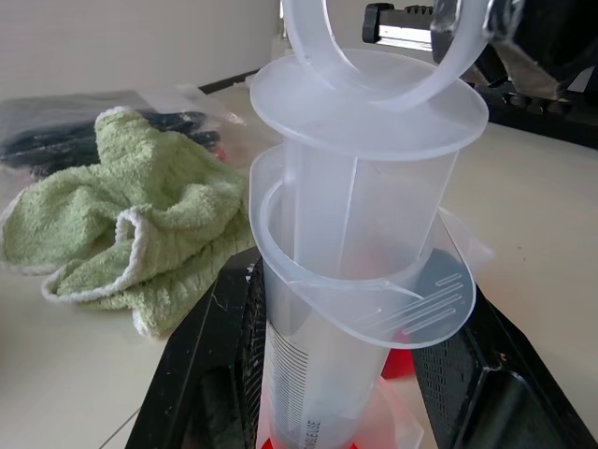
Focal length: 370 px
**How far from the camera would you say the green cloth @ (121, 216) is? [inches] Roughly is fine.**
12

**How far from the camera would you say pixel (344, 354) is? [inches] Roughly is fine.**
3

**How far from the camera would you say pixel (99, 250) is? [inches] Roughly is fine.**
14

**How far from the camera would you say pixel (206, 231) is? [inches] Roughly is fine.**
13

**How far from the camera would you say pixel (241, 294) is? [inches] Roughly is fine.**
3

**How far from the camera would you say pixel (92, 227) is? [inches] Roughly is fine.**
13

